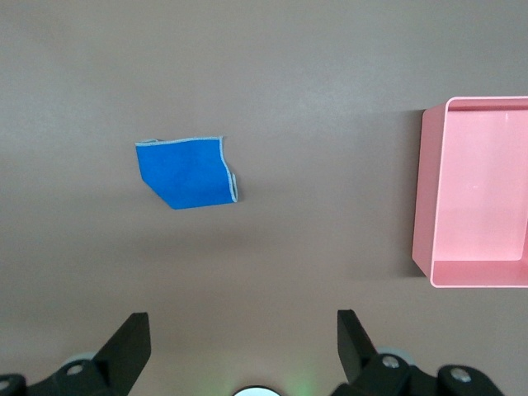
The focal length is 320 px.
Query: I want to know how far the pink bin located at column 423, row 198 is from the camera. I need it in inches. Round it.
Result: About 23 in.
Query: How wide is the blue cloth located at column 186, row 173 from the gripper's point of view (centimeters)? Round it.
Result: About 17 cm.
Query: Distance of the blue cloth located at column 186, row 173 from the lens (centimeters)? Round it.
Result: About 62 cm.
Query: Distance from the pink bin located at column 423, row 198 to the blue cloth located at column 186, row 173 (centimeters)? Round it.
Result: About 45 cm.
